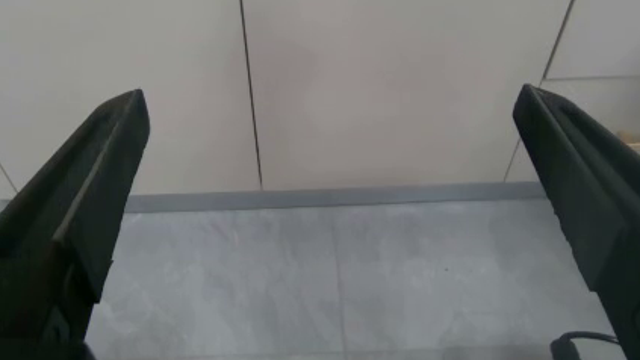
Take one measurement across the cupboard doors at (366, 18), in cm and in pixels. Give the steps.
Physical size ~ 41.5 cm
Endpoints: (245, 18), (562, 18)
Apparent size = 562 - 245 = 317 px
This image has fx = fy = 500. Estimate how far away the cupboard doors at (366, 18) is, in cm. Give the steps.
Depth = focal length * physical size / apparent size = 500 * 41.5 / 317 = 65.5 cm
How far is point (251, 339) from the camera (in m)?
0.787
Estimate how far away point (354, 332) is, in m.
0.794
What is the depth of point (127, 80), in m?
0.676
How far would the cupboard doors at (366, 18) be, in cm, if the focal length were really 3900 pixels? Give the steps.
Depth = focal length * physical size / apparent size = 3900 * 41.5 / 317 = 510.6 cm
